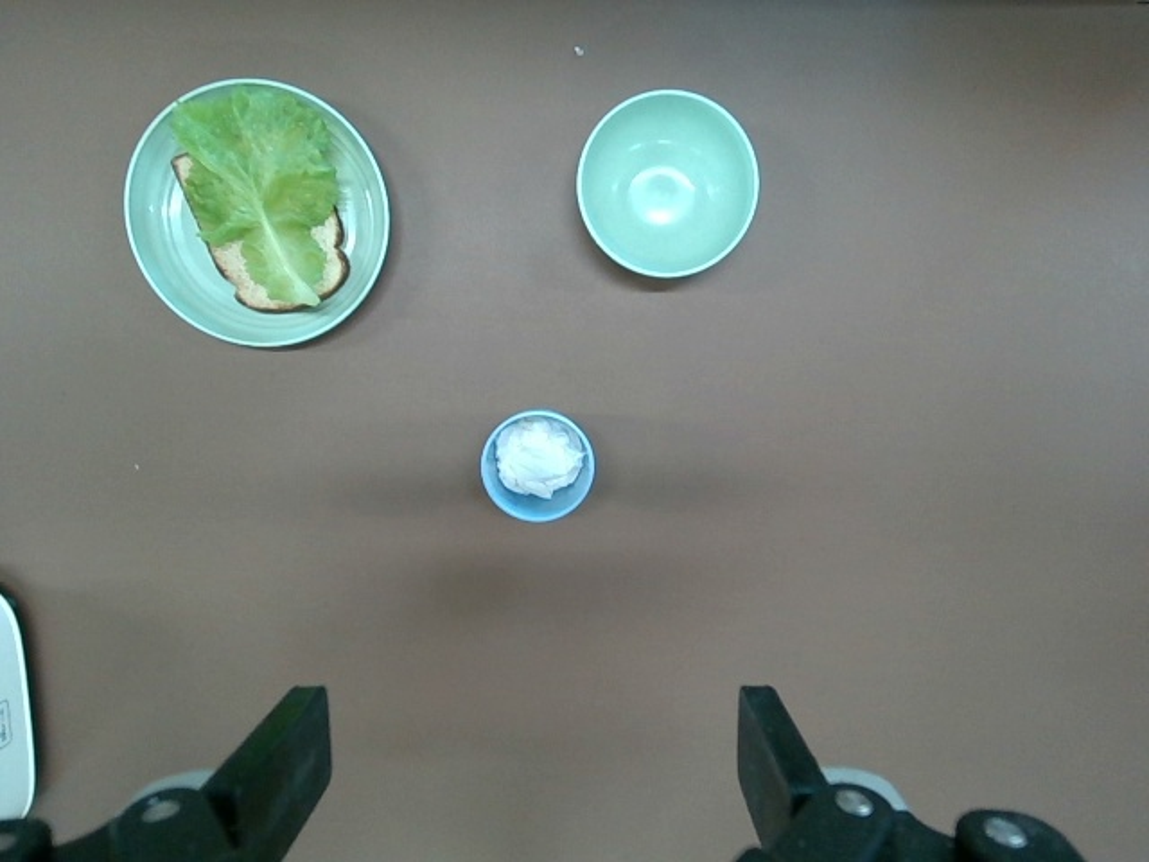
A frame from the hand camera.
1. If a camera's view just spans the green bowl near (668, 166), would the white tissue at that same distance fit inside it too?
Yes
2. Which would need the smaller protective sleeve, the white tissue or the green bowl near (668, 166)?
The white tissue
